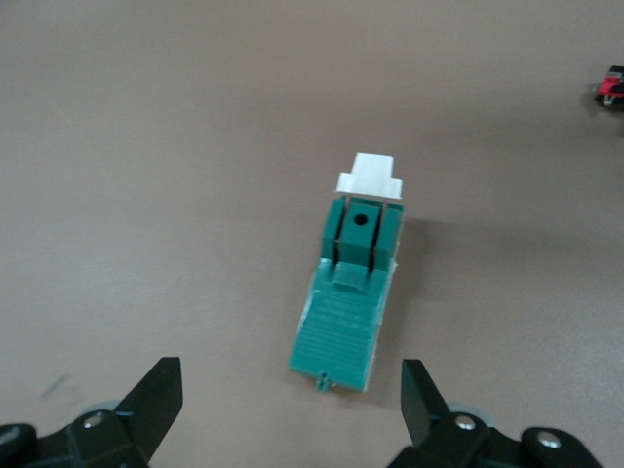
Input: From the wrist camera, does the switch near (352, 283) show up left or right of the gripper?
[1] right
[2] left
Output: [1]
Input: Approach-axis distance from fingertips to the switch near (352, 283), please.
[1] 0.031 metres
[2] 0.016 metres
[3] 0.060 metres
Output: [3]
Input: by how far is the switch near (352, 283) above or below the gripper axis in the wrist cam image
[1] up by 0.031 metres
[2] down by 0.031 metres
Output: [1]
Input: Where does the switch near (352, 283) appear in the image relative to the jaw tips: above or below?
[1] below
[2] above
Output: [2]
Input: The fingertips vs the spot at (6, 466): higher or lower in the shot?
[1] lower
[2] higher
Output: [2]
